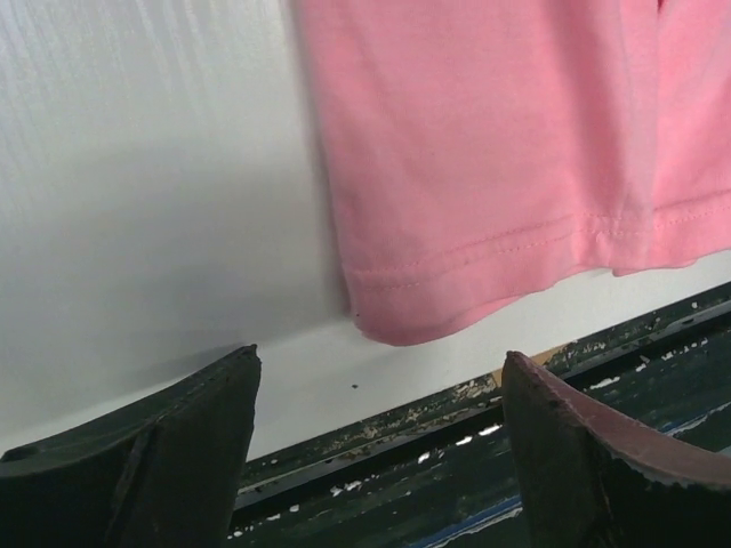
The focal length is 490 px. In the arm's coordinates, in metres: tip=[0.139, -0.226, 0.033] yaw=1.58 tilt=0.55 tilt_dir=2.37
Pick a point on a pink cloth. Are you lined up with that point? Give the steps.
Pink cloth: pixel (562, 136)
Where the gripper would land: (368, 340)
Offset right in the picture ≈ 0.071 m
Offset up in the picture ≈ 0.058 m
Picture right, in the arm's axes = (cos(yaw), sin(yaw)) = (cos(1.58), sin(1.58)) = (-0.009, 1.000)
Picture up, in the arm's axes = (-sin(yaw), cos(yaw)) = (-1.000, -0.009)
Move = offset right × picture right + offset up × picture up = 0.071 × (-0.009, 1.000) + 0.058 × (-1.000, -0.009) = (-0.059, 0.070) m
New position = tip + move = (0.139, -0.226) + (-0.059, 0.070) = (0.080, -0.156) m
Distance to move = √((-0.059)² + 0.070²) = 0.092 m
Lined up (within 0.02 m)? 0.092 ≥ 0.02, so no
